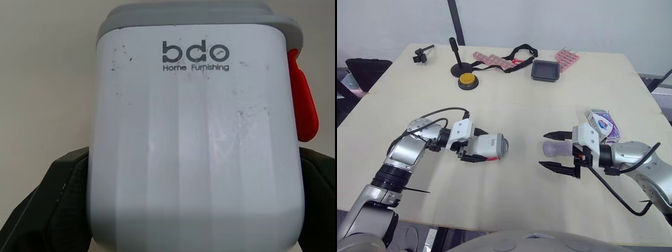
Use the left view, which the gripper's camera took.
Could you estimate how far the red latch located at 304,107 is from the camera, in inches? Its depth is about 3.4 in.
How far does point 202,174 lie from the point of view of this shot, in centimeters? It's roughly 6.6 cm from the lens.
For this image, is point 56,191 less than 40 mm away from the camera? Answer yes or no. No
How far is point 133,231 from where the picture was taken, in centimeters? That's 6.4 cm.
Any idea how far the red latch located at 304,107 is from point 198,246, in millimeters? ~55 mm
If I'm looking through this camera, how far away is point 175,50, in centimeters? It's about 8.1 cm away.
